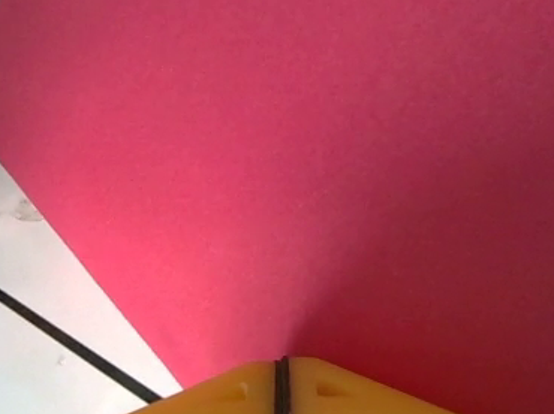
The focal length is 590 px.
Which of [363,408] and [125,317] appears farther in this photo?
[125,317]

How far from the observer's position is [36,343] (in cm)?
15.1

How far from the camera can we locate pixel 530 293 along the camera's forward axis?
0.08 m

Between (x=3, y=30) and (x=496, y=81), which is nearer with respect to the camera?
(x=496, y=81)

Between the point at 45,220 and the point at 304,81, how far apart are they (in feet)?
0.26

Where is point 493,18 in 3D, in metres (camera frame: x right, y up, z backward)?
(0.027, 0.023, -0.072)

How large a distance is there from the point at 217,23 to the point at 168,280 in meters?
0.05

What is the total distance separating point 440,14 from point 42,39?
83 mm

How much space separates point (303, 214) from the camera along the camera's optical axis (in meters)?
0.09

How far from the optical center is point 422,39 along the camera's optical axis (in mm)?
77

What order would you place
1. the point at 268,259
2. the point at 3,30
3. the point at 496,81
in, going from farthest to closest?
1. the point at 3,30
2. the point at 268,259
3. the point at 496,81

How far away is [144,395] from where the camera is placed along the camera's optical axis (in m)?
0.13

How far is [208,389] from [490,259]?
0.04 meters

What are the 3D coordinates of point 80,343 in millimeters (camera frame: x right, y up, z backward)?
(-47, -32, -141)

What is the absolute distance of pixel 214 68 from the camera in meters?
0.10

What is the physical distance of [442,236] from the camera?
8.1 centimetres

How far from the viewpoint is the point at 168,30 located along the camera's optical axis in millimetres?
100

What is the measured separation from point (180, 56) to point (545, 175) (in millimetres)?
61

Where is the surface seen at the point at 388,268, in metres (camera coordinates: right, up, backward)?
(0.016, -0.009, -0.086)

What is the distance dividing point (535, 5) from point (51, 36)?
3.60 inches

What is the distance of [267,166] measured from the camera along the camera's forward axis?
0.09 metres

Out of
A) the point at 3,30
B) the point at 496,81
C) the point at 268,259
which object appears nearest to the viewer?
the point at 496,81

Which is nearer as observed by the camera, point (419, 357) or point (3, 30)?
point (419, 357)
